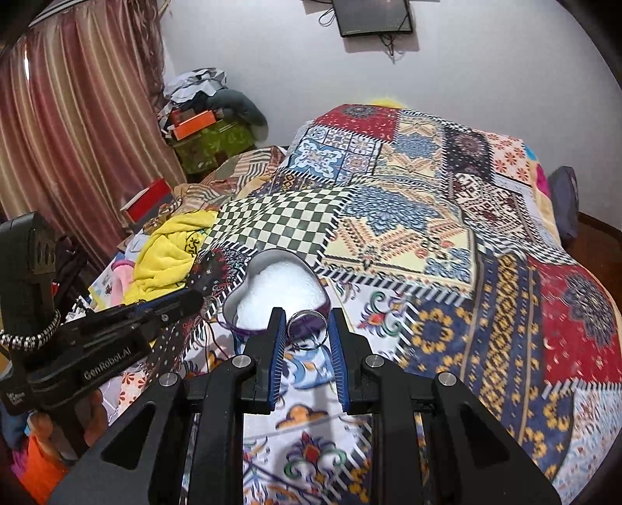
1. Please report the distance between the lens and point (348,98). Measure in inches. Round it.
47 in.
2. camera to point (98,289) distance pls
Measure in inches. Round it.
27 in.
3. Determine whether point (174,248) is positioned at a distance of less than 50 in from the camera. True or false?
True.
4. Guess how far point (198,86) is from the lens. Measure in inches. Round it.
46 in.
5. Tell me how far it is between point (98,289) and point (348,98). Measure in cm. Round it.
161 cm.
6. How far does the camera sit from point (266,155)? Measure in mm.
1011 mm.
